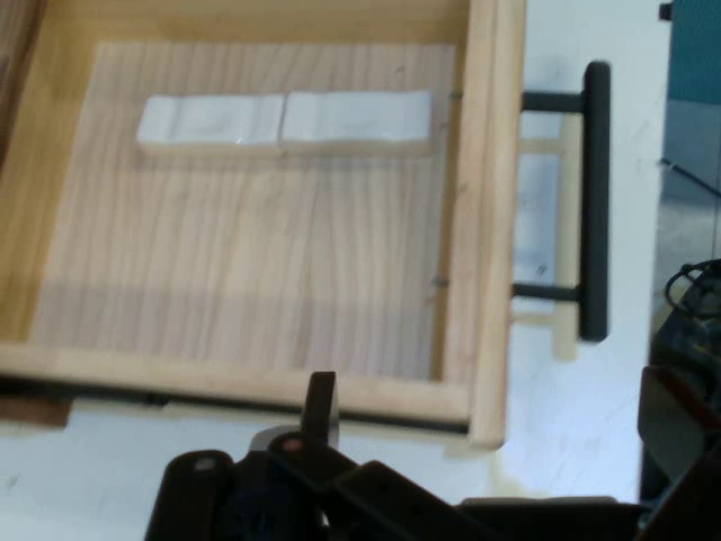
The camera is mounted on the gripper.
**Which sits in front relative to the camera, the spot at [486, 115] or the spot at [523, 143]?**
the spot at [486, 115]

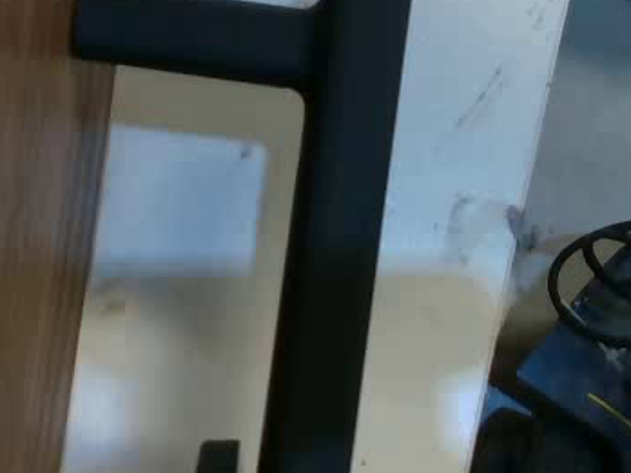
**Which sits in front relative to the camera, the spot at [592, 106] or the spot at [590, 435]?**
the spot at [590, 435]

